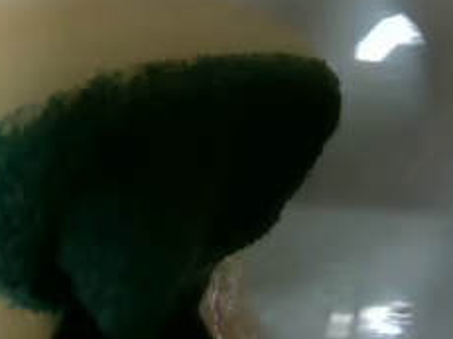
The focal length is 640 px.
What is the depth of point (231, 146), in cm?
8.9
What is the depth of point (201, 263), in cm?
8.7
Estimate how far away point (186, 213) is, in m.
0.084
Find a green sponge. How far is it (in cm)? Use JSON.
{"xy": [91, 205], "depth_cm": 8.2}
